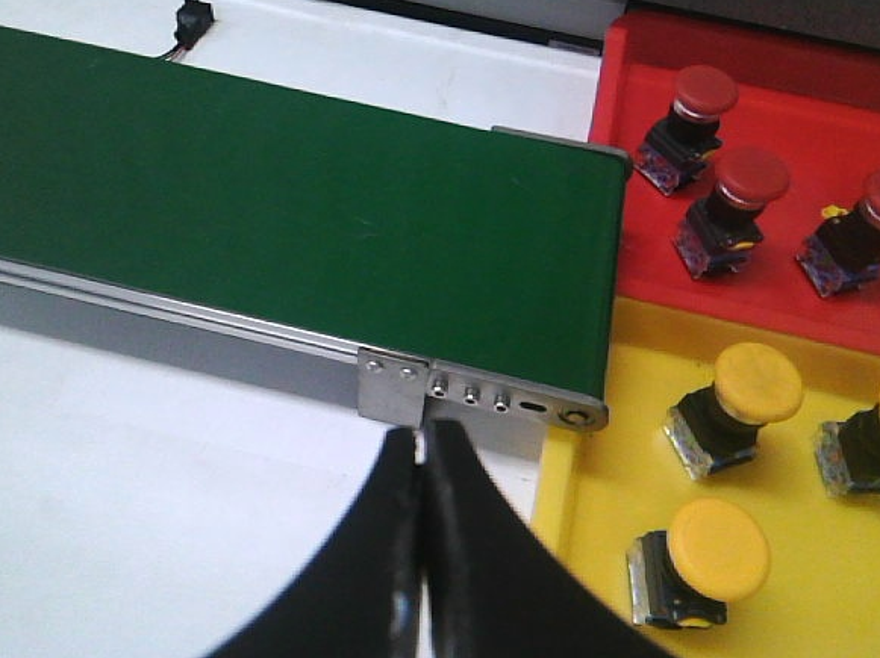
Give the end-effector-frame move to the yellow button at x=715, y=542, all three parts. 10.7 cm to the right; 12.1 cm down; 13.3 cm forward
